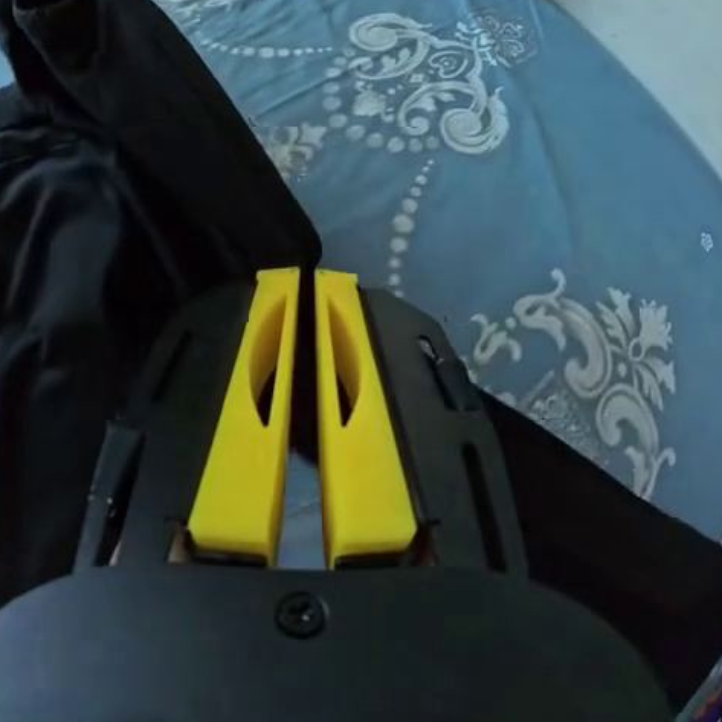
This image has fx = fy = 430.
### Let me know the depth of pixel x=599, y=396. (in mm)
Close to 372 millimeters.

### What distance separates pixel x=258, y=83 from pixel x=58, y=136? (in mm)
Approximately 218 millimeters.

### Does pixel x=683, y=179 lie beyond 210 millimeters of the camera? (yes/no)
Yes.

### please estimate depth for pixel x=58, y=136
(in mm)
Estimated at 309 millimeters.

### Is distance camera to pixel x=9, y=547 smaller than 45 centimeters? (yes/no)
Yes.

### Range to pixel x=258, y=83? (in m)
Looks like 0.380 meters.

